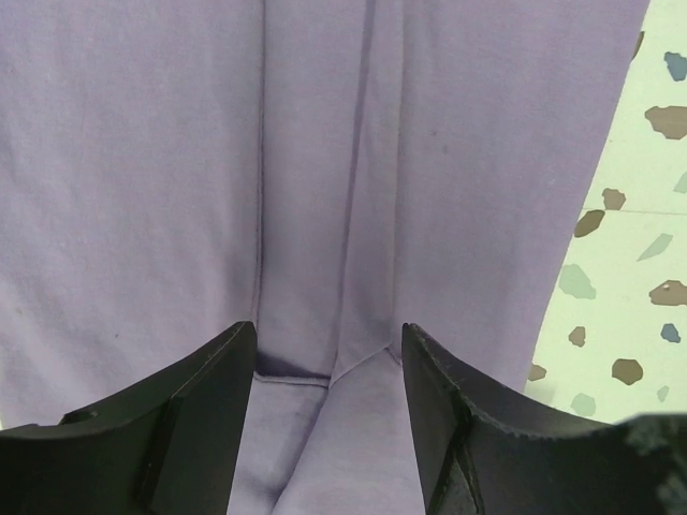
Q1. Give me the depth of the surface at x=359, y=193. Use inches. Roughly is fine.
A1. Its depth is about 6 inches.

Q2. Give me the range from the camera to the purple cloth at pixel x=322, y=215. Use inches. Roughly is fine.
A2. 7 inches, roughly.

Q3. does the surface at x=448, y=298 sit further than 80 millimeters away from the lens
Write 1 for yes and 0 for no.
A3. 1

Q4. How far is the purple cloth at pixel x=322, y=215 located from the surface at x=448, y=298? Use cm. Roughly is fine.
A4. Estimated: 6 centimeters.

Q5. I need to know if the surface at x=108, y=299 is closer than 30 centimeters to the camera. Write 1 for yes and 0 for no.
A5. 1

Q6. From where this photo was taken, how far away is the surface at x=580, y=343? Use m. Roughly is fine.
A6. 0.18 meters.

